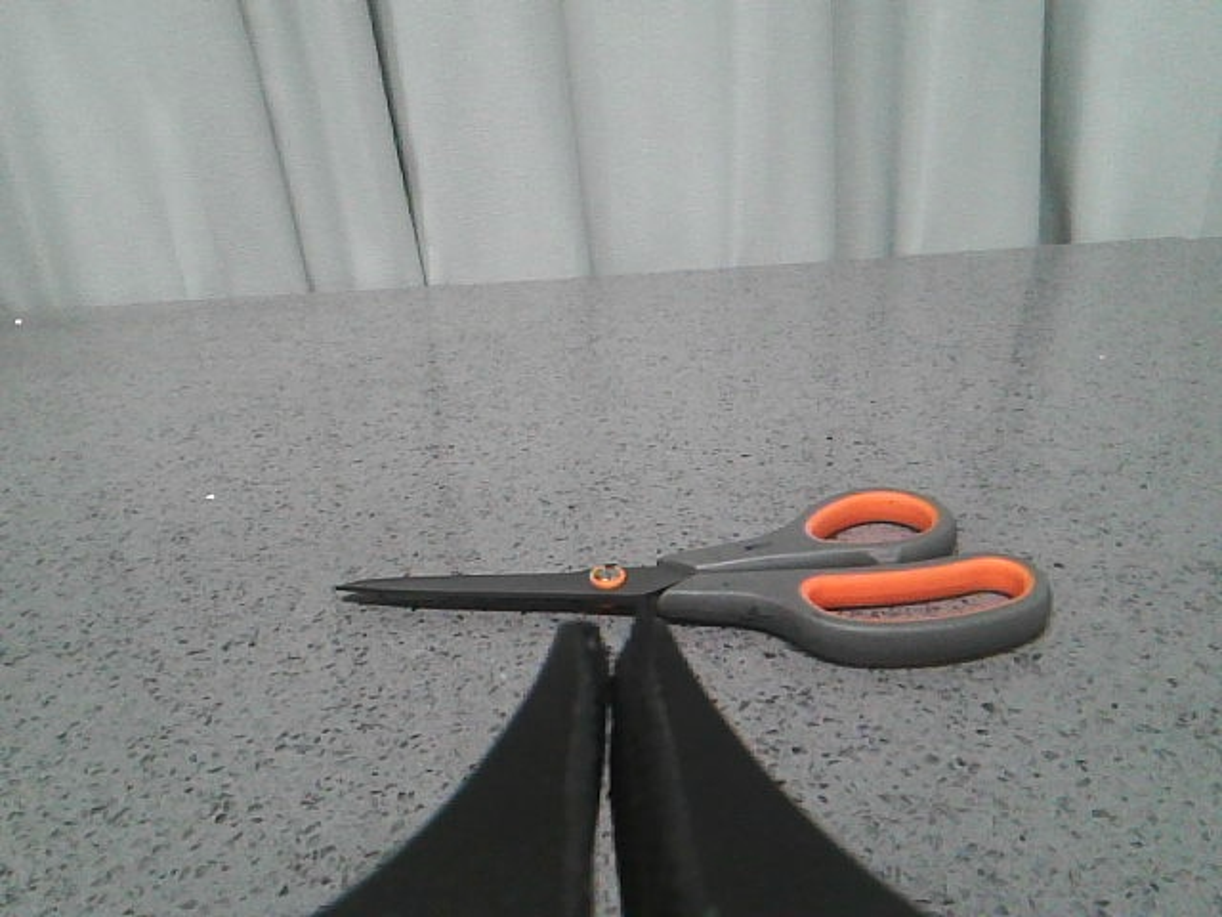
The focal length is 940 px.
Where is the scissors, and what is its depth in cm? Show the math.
Pixel: (875, 600)
Edges: (396, 577), (1045, 577)
Size in the image = 1045 - 396 = 649 px
Actual size ≈ 18.5 cm
Distance = focal length · actual size / size in the image = 940 · 18.5 / 649 = 26.8 cm
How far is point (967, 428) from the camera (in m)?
0.37
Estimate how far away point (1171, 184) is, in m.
0.60
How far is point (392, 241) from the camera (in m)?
0.58
